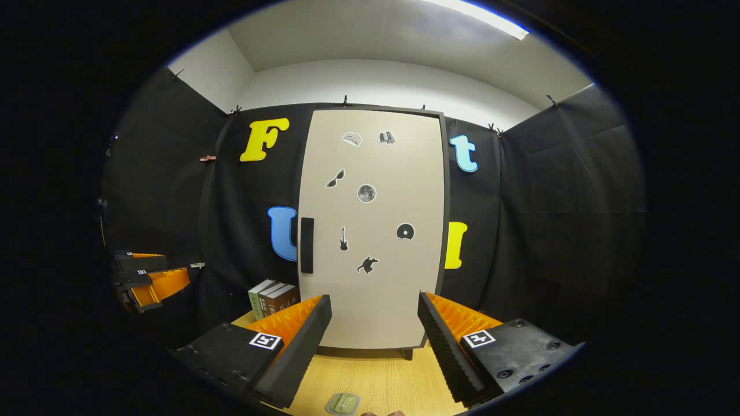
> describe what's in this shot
A fisheye view of a tall beige cabinet with black-and-white stickers on its door, set against black curtains with yellow and blue letters, with black-and-orange gripper jaws in the foreground.
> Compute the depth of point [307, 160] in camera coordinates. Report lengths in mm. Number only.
408
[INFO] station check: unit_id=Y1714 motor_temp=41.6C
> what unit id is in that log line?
The unit id is Y1714.
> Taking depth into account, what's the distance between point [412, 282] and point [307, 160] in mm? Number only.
426
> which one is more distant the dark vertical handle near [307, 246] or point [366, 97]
point [366, 97]
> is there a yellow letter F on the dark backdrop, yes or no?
Yes, there is.
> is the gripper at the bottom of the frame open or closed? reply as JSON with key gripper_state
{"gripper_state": "open"}
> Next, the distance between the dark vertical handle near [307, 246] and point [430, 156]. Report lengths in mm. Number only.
388
